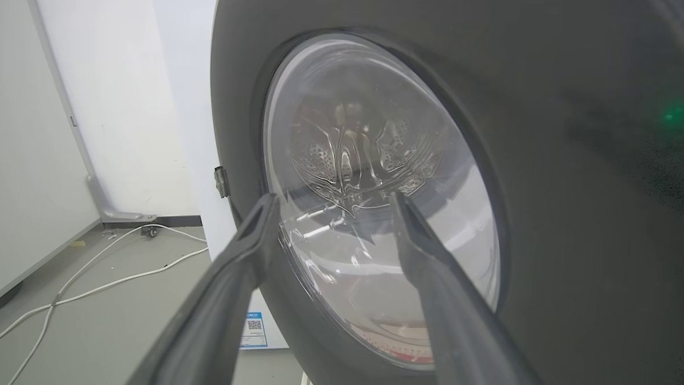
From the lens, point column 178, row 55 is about 14.8 in away.
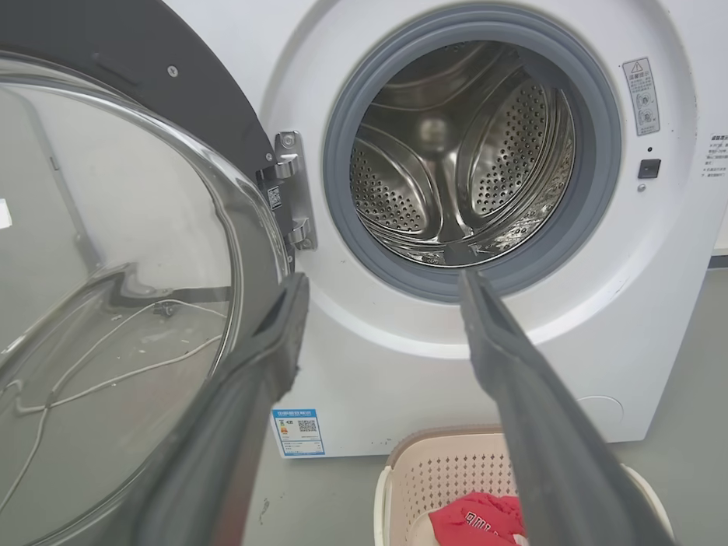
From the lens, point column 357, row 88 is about 15.7 in away.
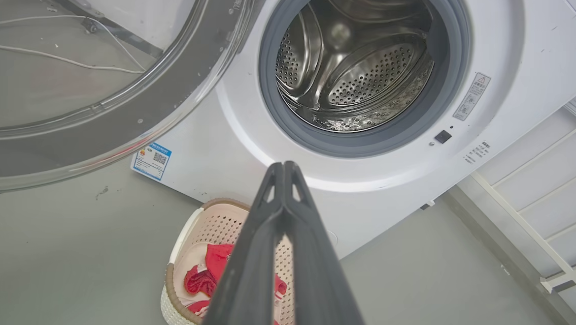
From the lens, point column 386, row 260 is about 36.2 in away.
